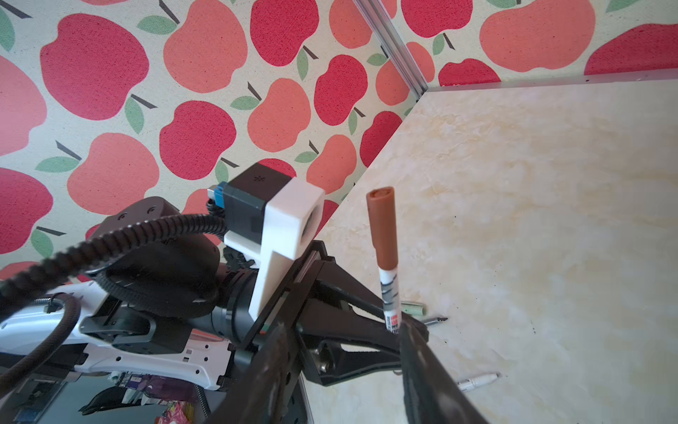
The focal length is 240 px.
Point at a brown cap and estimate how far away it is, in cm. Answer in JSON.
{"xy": [382, 196], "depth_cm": 10.5}
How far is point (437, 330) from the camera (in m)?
0.352
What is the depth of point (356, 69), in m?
0.682
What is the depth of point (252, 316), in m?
0.159
